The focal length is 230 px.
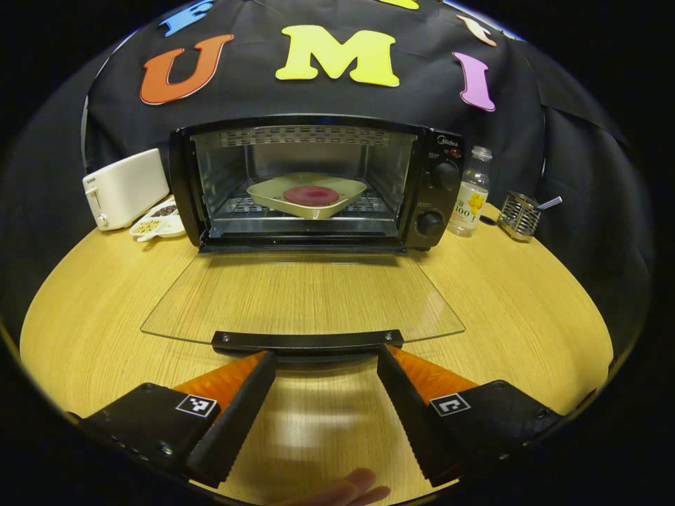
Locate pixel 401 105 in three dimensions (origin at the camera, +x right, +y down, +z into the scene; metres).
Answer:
(0.180, -0.461, 0.472)

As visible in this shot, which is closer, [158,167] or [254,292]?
[254,292]

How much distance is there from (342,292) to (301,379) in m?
0.115

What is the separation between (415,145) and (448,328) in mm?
217

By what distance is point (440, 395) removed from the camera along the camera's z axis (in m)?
0.075

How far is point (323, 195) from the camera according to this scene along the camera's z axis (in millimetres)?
305

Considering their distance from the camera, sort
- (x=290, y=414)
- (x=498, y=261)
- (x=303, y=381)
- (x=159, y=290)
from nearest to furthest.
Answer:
1. (x=290, y=414)
2. (x=303, y=381)
3. (x=159, y=290)
4. (x=498, y=261)

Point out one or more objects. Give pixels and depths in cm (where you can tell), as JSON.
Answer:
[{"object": "black handle", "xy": [307, 341], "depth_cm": 14.5}, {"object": "clear bottle", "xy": [470, 200]}, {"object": "black electric oven", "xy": [436, 190], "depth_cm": 22.7}, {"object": "wooden table", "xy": [514, 316], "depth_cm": 20.6}, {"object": "white snack dish", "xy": [159, 225], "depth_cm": 29.9}, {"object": "wire holder", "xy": [519, 216]}]

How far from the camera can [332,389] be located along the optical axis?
146 mm

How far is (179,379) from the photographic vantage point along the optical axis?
127 mm

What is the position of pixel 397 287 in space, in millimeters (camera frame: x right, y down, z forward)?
(70, 46, 251)

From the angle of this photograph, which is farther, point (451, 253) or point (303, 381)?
point (451, 253)

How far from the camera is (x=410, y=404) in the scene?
0.078m

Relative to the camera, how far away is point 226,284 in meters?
0.237

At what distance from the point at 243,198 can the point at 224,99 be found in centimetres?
39.7

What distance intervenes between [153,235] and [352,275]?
0.327m

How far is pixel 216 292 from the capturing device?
0.740ft

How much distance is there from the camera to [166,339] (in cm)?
15.9
